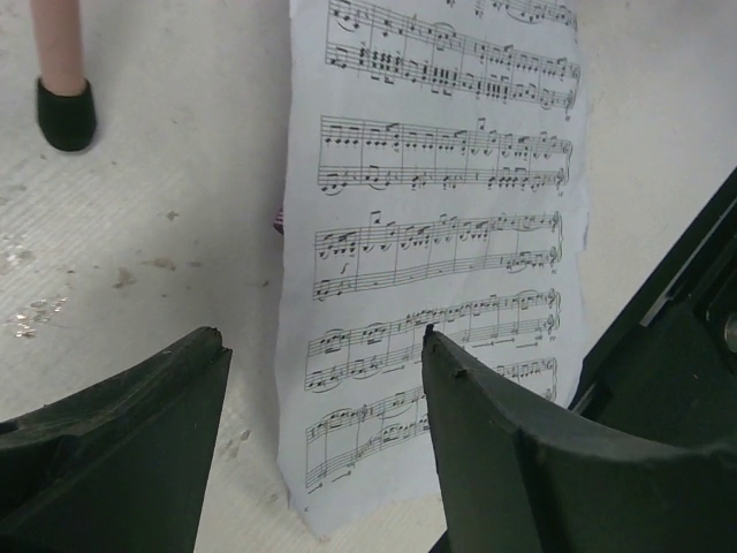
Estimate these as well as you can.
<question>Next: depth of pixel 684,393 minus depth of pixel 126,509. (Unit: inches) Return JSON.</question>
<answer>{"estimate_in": 11.1}</answer>
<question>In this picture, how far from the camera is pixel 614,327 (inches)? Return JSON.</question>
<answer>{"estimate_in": 13.1}</answer>
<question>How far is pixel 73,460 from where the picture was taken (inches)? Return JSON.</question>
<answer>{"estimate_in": 2.5}</answer>
